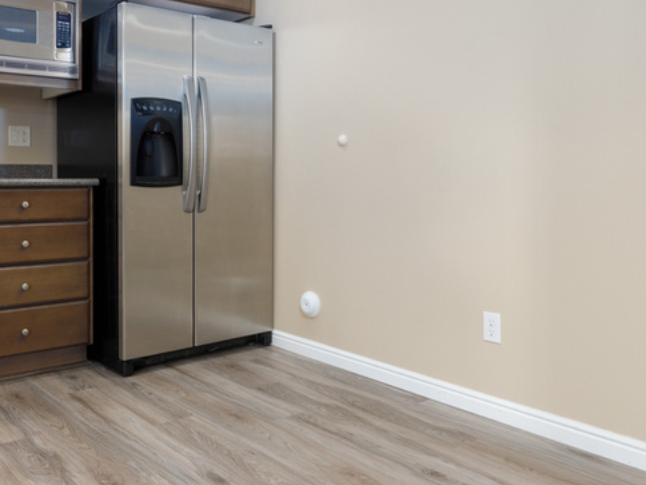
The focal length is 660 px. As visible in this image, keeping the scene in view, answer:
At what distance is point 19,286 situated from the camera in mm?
2815

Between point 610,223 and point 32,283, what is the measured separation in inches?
91.4

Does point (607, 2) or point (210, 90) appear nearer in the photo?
point (607, 2)

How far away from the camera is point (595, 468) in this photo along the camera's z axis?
2306mm

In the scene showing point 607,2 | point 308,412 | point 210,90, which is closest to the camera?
point 607,2

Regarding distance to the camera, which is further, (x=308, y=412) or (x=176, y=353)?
(x=176, y=353)

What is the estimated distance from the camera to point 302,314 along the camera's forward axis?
3.47 m

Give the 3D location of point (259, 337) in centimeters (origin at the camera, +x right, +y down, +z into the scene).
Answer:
(-36, 50, 363)

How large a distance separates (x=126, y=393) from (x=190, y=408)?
33cm

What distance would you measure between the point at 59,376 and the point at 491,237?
197cm

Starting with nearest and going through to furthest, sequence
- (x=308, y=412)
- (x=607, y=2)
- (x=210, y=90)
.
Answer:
(x=607, y=2) → (x=308, y=412) → (x=210, y=90)

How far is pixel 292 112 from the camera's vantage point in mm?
3422

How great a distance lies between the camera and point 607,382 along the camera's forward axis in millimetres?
2383

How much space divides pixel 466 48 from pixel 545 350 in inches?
46.5

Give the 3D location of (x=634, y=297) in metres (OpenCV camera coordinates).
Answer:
(0.99, 0.16, 2.30)

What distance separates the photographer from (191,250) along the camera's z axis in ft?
10.5

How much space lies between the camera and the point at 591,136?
2.35 meters

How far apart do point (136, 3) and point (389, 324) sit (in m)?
2.01

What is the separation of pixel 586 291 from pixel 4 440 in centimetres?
206

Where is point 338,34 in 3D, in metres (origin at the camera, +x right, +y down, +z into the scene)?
(0.07, -1.01, 3.16)

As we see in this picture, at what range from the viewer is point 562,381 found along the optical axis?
2497mm

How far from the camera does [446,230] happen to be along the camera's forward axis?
2794 mm

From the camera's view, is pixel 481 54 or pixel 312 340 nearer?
pixel 481 54
